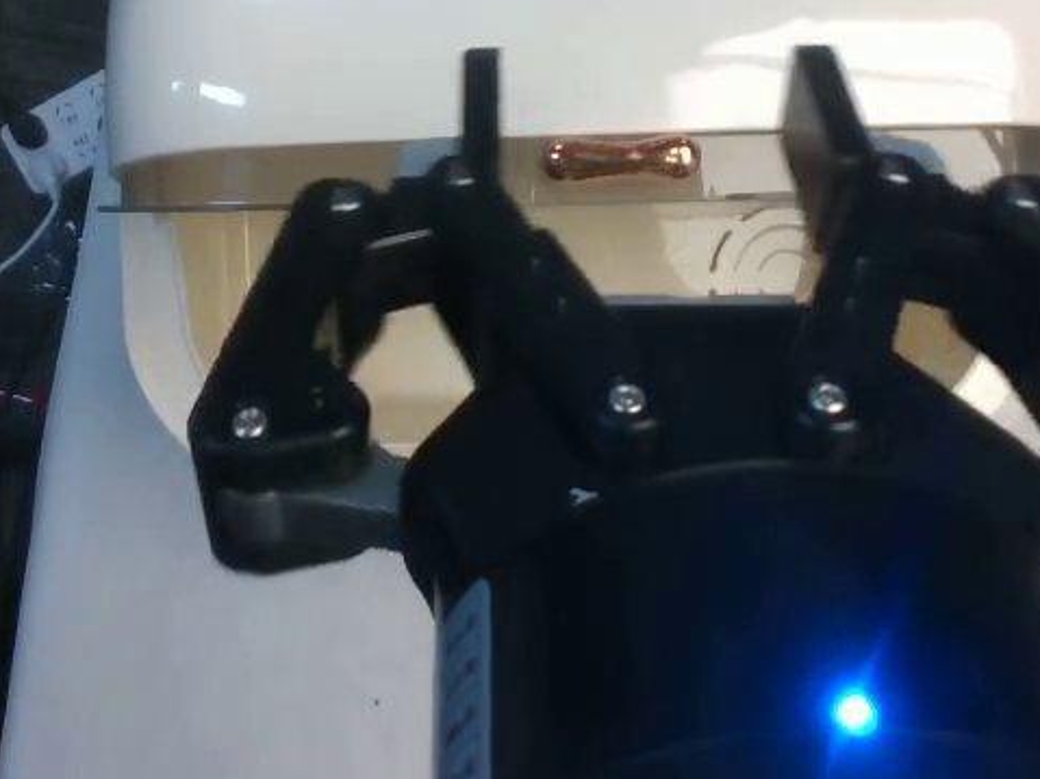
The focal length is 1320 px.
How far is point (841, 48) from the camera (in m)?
0.38
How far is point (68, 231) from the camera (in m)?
1.48
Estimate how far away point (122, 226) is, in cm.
51.0
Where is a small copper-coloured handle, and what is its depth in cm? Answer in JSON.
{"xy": [671, 157], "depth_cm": 37.1}
